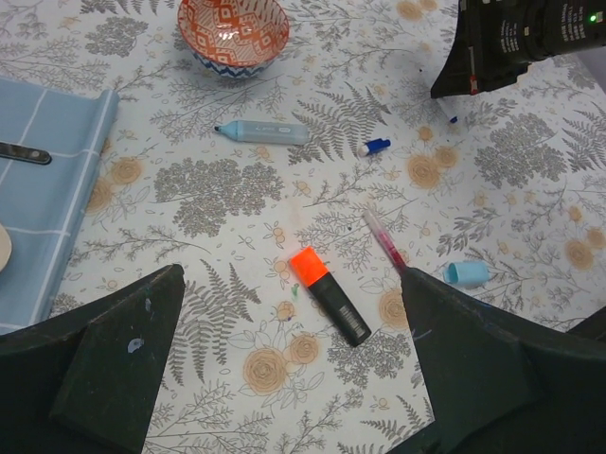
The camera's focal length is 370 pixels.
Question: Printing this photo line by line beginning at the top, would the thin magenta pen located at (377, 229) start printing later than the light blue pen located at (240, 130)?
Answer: yes

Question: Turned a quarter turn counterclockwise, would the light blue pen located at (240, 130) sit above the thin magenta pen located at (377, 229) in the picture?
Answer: no

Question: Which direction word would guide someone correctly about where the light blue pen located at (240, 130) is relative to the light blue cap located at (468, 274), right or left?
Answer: left

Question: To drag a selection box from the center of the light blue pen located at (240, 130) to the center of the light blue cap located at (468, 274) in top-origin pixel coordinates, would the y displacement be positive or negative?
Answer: positive

